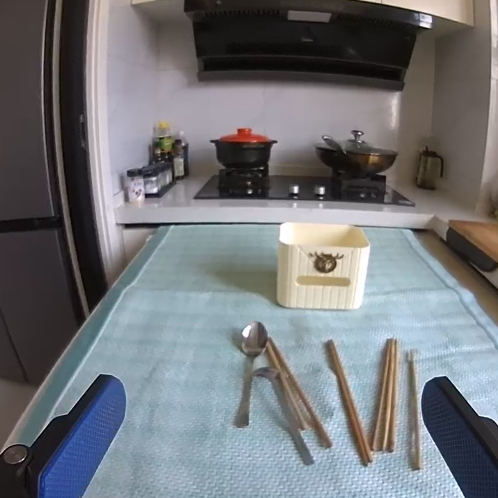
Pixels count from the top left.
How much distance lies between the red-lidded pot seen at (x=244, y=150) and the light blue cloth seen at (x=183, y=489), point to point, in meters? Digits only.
1.103
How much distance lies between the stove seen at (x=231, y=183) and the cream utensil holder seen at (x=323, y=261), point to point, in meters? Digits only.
0.741
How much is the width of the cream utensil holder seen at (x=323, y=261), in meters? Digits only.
0.158
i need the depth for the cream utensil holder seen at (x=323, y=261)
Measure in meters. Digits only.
0.603
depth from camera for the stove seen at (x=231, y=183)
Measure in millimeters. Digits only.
1235
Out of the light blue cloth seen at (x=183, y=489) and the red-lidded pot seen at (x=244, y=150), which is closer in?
light blue cloth
